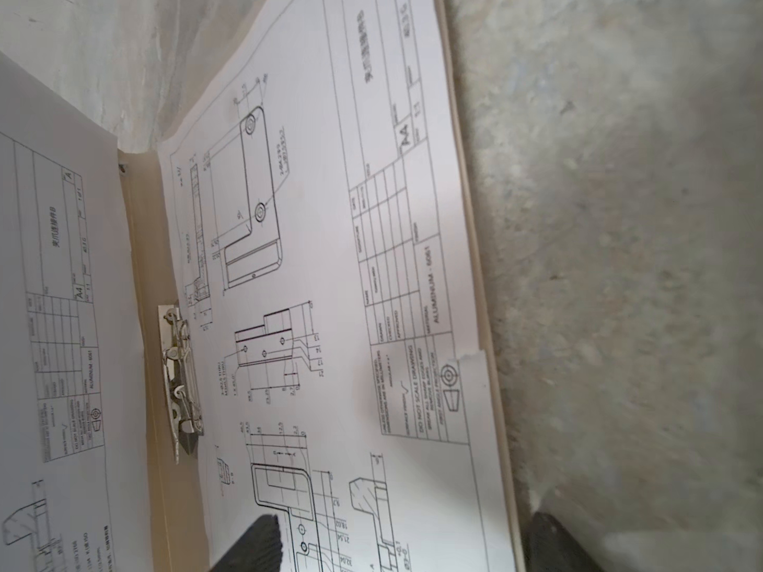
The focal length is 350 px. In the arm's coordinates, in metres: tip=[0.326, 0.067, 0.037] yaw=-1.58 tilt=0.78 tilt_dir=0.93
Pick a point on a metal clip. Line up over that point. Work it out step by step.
Metal clip: at (179, 377)
Where the gripper would land: (449, 493)
Offset right in the picture ≈ -0.205 m
Offset up in the picture ≈ 0.015 m
Picture right, in the arm's axes = (cos(yaw), sin(yaw)) = (cos(-1.58), sin(-1.58)) = (-0.009, -1.000)
Picture up, in the arm's axes = (-sin(yaw), cos(yaw)) = (1.000, -0.009)
Move = offset right × picture right + offset up × picture up = -0.205 × (-0.009, -1.000) + 0.015 × (1.000, -0.009) = (0.017, 0.205) m
Target = tip + move = (0.326, 0.067) + (0.017, 0.205) = (0.343, 0.272) m
Length of the move = √(0.017² + 0.205²) = 0.206 m
Already lined up (within 0.02 m)? 0.206 ≥ 0.02, so no
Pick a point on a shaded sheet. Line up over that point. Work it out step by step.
Shaded sheet: at (1, 270)
Where the gripper would land: (449, 493)
Offset right in the picture ≈ -0.157 m
Offset up in the picture ≈ 0.071 m
Picture right, in the arm's axes = (cos(yaw), sin(yaw)) = (cos(-1.58), sin(-1.58)) = (-0.009, -1.000)
Picture up, in the arm's axes = (-sin(yaw), cos(yaw)) = (1.000, -0.009)
Move = offset right × picture right + offset up × picture up = -0.157 × (-0.009, -1.000) + 0.071 × (1.000, -0.009) = (0.072, 0.156) m
Target = tip + move = (0.326, 0.067) + (0.072, 0.156) = (0.398, 0.223) m
Length of the move = √(0.072² + 0.156²) = 0.172 m
Already lined up (within 0.02 m)? 0.172 ≥ 0.02, so no
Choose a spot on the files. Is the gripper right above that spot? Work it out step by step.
Files: at (325, 270)
Where the gripper would land: (449, 493)
Offset right in the picture ≈ -0.057 m
Offset up in the picture ≈ 0.070 m
Picture right, in the arm's axes = (cos(yaw), sin(yaw)) = (cos(-1.58), sin(-1.58)) = (-0.009, -1.000)
Picture up, in the arm's axes = (-sin(yaw), cos(yaw)) = (1.000, -0.009)
Move = offset right × picture right + offset up × picture up = -0.057 × (-0.009, -1.000) + 0.070 × (1.000, -0.009) = (0.071, 0.056) m
Target = tip + move = (0.326, 0.067) + (0.071, 0.056) = (0.397, 0.123) m
Length of the move = √(0.071² + 0.056²) = 0.090 m
Lined up (within 0.02 m)? 0.090 ≥ 0.02, so no
